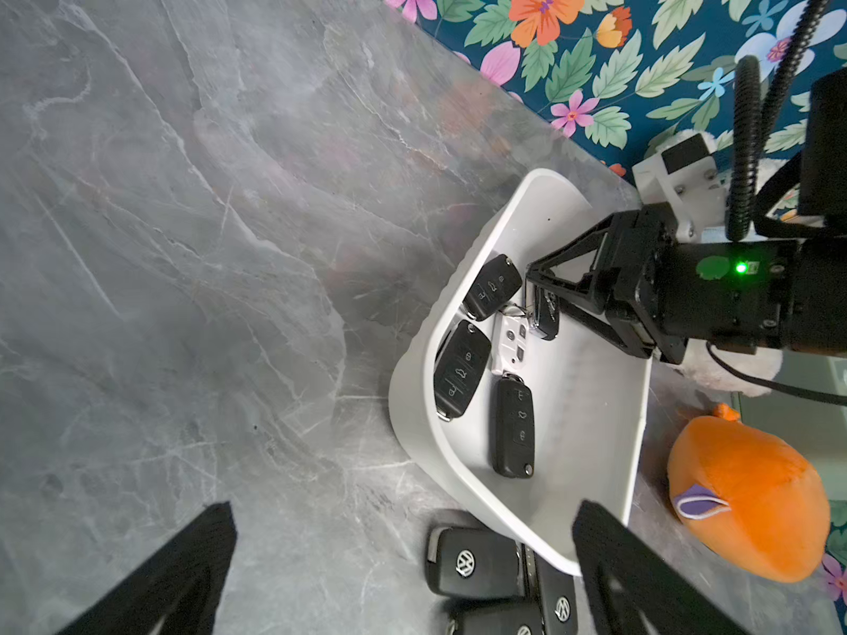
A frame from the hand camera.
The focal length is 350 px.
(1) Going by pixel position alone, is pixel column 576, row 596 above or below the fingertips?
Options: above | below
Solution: below
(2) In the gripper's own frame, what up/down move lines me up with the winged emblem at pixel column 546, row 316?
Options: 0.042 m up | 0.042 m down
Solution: 0.042 m down
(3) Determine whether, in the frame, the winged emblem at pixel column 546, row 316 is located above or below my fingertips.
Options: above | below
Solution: above
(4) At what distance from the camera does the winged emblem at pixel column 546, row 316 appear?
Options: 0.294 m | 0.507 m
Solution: 0.294 m
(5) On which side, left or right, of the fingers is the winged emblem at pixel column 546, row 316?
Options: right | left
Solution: right
